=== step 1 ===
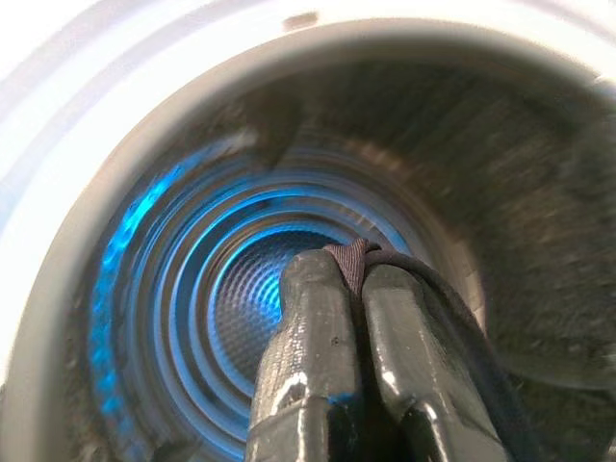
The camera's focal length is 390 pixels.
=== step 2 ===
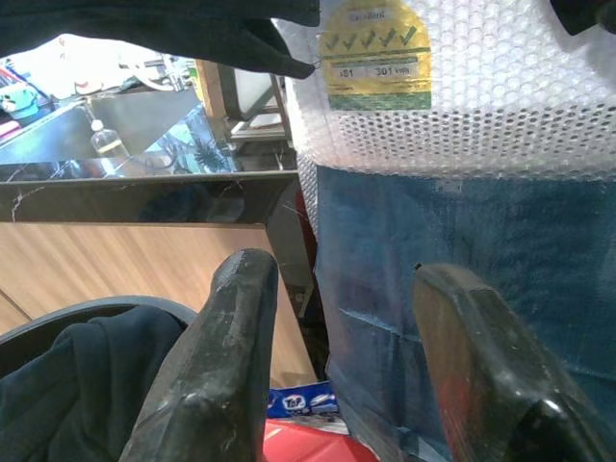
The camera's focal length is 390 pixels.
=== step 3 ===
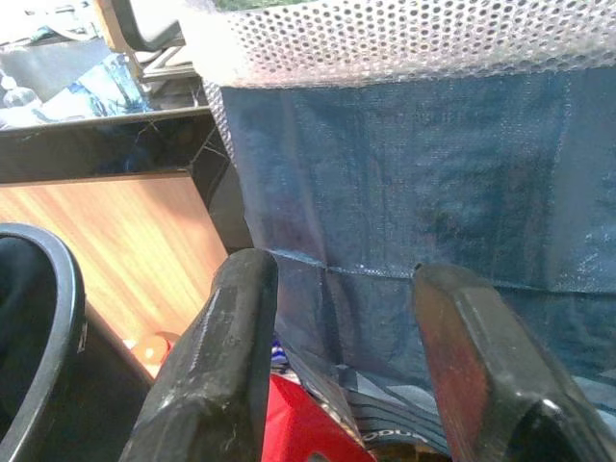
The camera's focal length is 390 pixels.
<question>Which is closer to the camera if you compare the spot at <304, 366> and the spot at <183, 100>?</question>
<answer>the spot at <183, 100></answer>
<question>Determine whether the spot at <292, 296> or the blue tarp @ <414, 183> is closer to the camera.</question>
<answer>the blue tarp @ <414, 183></answer>
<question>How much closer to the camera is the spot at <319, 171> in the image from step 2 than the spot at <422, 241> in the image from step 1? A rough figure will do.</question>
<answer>0.23 m</answer>
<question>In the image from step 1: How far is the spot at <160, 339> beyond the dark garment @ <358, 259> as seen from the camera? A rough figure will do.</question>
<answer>0.47 m</answer>
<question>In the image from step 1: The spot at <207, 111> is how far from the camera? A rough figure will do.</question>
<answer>0.21 m</answer>
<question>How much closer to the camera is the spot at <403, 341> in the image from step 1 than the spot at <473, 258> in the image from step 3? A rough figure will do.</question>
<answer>0.30 m</answer>
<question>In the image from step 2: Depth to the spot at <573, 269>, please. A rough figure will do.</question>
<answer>0.33 m</answer>
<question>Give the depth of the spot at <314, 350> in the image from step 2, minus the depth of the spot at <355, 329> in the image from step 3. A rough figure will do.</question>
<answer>0.31 m</answer>
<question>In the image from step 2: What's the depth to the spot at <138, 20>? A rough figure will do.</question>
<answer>0.19 m</answer>
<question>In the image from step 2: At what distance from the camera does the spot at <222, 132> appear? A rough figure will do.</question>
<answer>0.66 m</answer>
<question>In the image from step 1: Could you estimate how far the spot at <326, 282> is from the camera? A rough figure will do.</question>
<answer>0.07 m</answer>
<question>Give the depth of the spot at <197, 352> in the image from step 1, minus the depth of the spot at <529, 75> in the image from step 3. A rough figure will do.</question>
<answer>0.31 m</answer>
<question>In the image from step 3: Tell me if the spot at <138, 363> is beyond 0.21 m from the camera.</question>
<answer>yes</answer>
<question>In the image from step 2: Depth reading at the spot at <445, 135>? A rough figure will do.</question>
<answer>0.30 m</answer>
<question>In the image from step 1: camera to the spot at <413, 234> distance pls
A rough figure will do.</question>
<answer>0.63 m</answer>
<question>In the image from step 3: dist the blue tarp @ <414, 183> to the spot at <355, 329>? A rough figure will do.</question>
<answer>0.21 m</answer>
